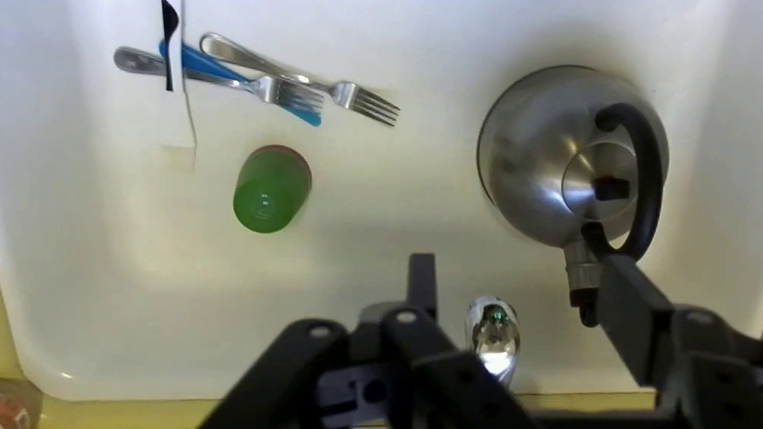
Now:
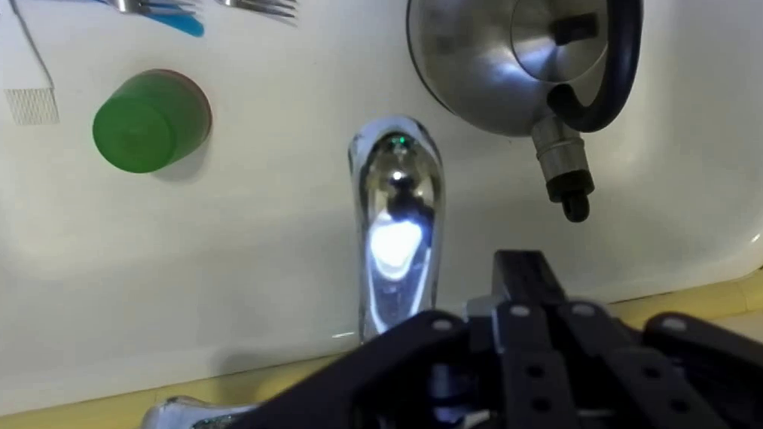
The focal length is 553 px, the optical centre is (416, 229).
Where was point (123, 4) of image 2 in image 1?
[268, 96]
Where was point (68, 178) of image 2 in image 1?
[190, 215]
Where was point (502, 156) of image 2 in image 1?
[535, 252]
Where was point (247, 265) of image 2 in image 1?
[316, 306]
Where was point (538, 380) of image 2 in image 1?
on the gripper
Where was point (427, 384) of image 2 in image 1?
on the gripper
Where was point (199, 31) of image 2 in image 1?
[317, 122]
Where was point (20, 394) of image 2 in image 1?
[141, 387]
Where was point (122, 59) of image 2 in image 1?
[254, 134]
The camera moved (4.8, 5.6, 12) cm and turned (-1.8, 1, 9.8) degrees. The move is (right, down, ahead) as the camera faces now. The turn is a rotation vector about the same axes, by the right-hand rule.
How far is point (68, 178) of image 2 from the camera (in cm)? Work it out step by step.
Same point in image 1: (190, 215)
Lens distortion: small
Corrected for the turn = (190, 215) rotated by (1.8, -1, -9.8) degrees = (178, 237)
Shift in x = 178 - 68 = 110 px
Pixels from centre = 178 - 416 = -238 px
Depth = (focal length * move right - pixels from centre * move ahead) / shift = (553 * 4.8 - (-238) * 12) / 110 = (2654.4 - (-2856)) / 110 = 5510.4 / 110 = 50.1 cm
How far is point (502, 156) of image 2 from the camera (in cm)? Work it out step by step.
Same point in image 1: (535, 252)
Lens distortion: small
Corrected for the turn = (535, 252) rotated by (1.8, -1, -9.8) degrees = (526, 215)
Shift in y = 215 - 156 = 59 px
Pixels from centre = 215 - 229 = -14 px
Depth = (focal length * move down - pixels from centre * move ahead) / shift = (553 * 5.6 - (-14) * 12) / 59 = (3096.8 - (-168)) / 59 = 3264.8 / 59 = 55.3 cm
